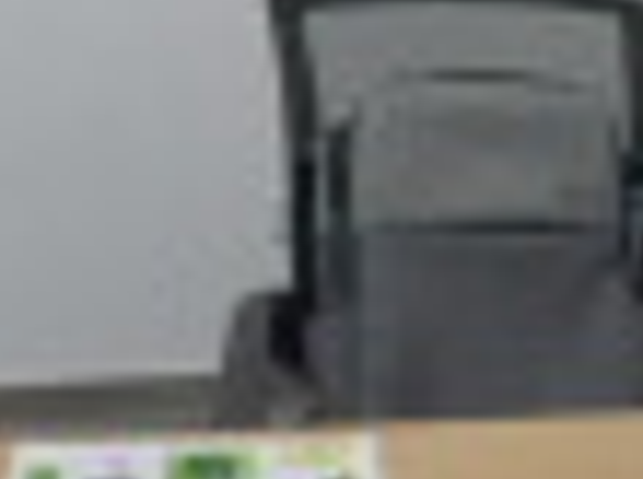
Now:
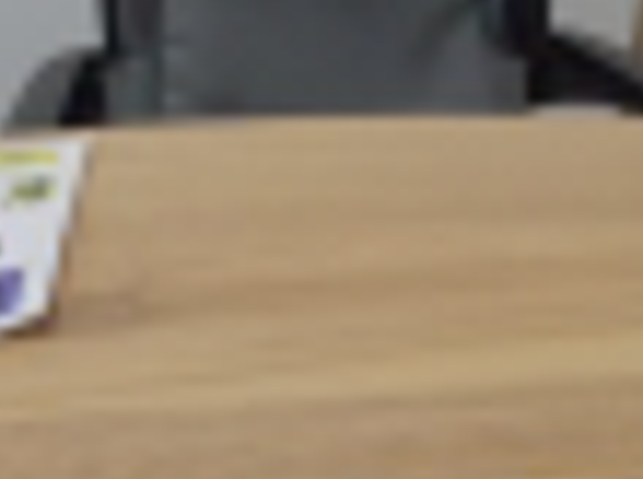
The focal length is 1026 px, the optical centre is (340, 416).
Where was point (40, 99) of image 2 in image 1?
[247, 337]
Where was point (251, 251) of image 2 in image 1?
out of view
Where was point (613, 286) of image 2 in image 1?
out of view
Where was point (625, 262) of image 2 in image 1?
out of view
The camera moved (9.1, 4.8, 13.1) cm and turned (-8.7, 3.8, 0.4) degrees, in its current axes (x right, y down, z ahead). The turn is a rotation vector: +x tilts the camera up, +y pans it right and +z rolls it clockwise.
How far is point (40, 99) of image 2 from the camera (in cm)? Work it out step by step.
Same point in image 1: (247, 337)
Lens distortion: too large to triangulate
Depth by eye ≈ 75.5 cm
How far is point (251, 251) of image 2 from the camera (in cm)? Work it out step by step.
Same point in image 1: out of view, so can't triangulate
Depth by eye ≈ 38.0 cm
